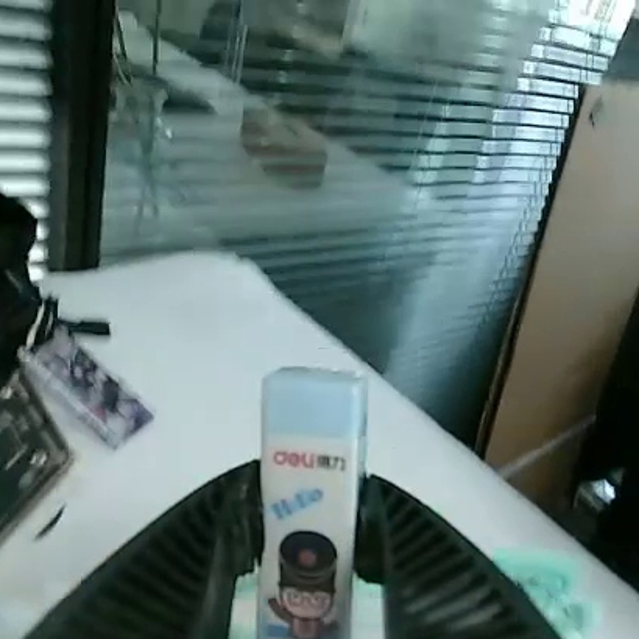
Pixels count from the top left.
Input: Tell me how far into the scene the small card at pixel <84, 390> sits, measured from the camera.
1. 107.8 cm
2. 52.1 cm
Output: 2. 52.1 cm
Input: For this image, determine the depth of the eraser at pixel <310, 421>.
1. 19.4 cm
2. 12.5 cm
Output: 2. 12.5 cm
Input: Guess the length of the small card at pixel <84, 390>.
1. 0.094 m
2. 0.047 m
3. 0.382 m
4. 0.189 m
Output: 1. 0.094 m
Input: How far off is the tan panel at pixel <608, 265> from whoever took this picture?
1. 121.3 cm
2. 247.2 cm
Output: 1. 121.3 cm
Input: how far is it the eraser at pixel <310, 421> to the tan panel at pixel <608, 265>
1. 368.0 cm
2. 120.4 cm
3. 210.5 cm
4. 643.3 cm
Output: 2. 120.4 cm
